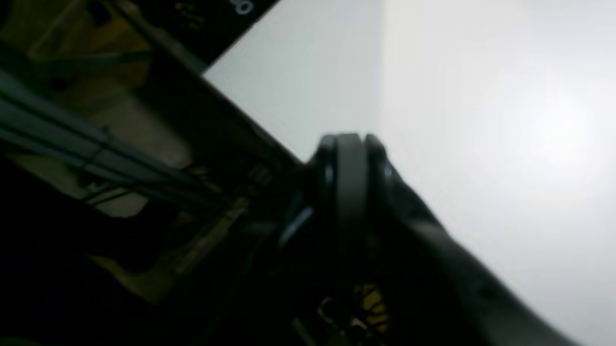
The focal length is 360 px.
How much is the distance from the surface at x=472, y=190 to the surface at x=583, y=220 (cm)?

6.6 cm.

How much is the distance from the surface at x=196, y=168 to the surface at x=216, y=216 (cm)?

20.8 cm.

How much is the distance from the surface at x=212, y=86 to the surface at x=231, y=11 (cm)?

76.3 cm.

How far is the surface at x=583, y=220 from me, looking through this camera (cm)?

19.8 cm.

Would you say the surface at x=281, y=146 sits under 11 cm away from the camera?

No.

